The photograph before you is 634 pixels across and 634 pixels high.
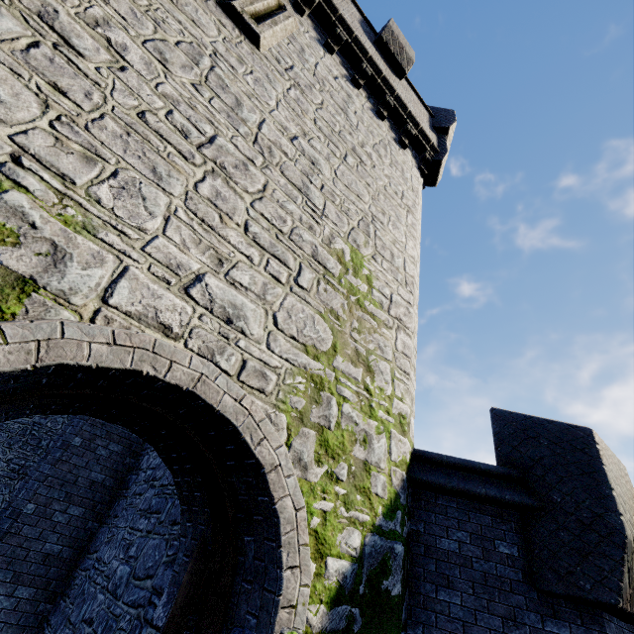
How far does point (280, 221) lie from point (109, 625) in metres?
6.24

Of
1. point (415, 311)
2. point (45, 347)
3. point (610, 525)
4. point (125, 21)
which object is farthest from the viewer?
point (415, 311)

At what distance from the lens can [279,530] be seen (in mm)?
2602

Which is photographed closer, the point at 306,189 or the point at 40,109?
the point at 40,109

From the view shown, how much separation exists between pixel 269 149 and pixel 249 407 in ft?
12.4

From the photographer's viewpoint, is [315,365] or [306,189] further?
[306,189]

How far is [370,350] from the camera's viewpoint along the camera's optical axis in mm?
4539

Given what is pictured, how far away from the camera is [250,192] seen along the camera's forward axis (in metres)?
4.02

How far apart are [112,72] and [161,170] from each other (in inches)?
45.4

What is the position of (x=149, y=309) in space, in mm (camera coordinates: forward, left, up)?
(2648, 1403, 62)

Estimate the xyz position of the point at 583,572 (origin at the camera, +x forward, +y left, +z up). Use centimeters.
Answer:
(338, -284, -272)

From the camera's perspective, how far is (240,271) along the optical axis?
3.45 metres

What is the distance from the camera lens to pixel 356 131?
283 inches

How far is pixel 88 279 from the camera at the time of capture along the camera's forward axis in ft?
7.96

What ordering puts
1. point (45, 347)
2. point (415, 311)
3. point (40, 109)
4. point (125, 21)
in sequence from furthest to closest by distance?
point (415, 311)
point (125, 21)
point (40, 109)
point (45, 347)

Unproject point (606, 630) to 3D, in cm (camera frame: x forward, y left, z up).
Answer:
(336, -307, -332)

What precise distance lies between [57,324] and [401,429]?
13.0 feet

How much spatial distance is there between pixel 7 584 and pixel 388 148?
13.0 metres

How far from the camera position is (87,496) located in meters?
7.76

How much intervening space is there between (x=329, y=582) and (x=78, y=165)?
13.9ft

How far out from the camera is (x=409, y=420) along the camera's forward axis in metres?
4.64

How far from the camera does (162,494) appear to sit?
19.3ft

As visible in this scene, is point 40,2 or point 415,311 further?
point 415,311
